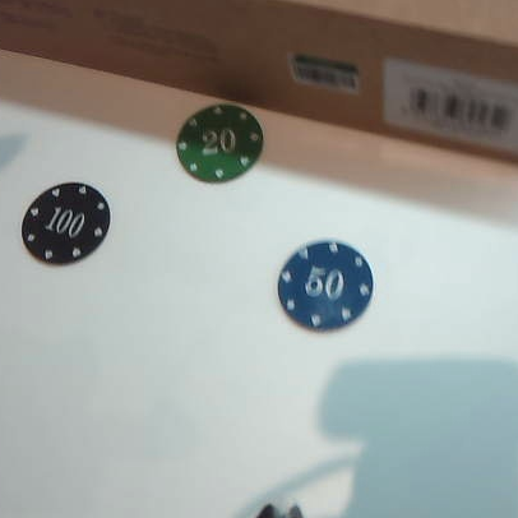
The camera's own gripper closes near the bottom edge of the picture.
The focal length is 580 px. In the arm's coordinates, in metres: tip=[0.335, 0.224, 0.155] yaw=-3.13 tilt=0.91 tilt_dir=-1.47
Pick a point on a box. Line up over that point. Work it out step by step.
Box: pixel (485, 65)
Going straight down, the gripper lands at: (350, 503)
Offset right in the image: about 0.049 m
Offset up in the image: about 0.137 m
Image right, in the arm's axes = (cos(yaw), sin(yaw)) = (cos(-3.13), sin(-3.13)) = (-1.000, -0.012)
Image up, in the arm's axes = (-sin(yaw), cos(yaw)) = (0.012, -1.000)
Move = offset right * image right + offset up * image up = 0.049 * (-1.000, -0.012) + 0.137 * (0.012, -1.000) = (-0.047, -0.138) m
New position = tip + move = (0.335, 0.224) + (-0.047, -0.138) = (0.288, 0.086) m
Distance to move = sqrt((-0.047)^2 + (-0.138)^2) = 0.146 m
Already lined up (within 0.02 m)? 0.146 >= 0.02, so no
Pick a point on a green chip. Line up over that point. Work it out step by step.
Green chip: pixel (221, 137)
Going straight down, the gripper lands at: (350, 503)
Offset right in the image: about -0.059 m
Offset up in the image: about 0.151 m
Image right, in the arm's axes = (cos(yaw), sin(yaw)) = (cos(-3.13), sin(-3.13)) = (-1.000, -0.012)
Image up, in the arm's axes = (-sin(yaw), cos(yaw)) = (0.012, -1.000)
Move = offset right * image right + offset up * image up = -0.059 * (-1.000, -0.012) + 0.151 * (0.012, -1.000) = (0.061, -0.150) m
New position = tip + move = (0.335, 0.224) + (0.061, -0.150) = (0.396, 0.074) m
Distance to move = sqrt(0.061^2 + (-0.150)^2) = 0.162 m
Already lined up (within 0.02 m)? 0.162 >= 0.02, so no
